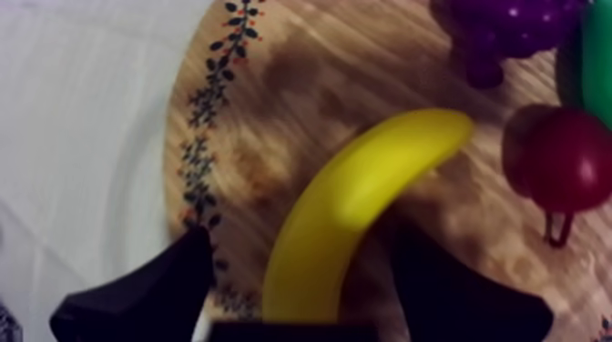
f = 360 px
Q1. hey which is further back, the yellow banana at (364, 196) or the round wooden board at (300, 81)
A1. round wooden board

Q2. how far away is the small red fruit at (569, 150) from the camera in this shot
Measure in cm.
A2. 11.1

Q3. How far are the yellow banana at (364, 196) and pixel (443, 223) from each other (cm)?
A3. 5.3

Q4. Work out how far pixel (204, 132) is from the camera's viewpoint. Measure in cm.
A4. 16.6

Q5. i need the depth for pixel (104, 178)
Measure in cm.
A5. 18.7

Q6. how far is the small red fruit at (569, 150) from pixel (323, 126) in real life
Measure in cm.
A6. 10.8

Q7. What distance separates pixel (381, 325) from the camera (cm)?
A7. 16.1

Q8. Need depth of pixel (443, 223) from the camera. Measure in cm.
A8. 15.8

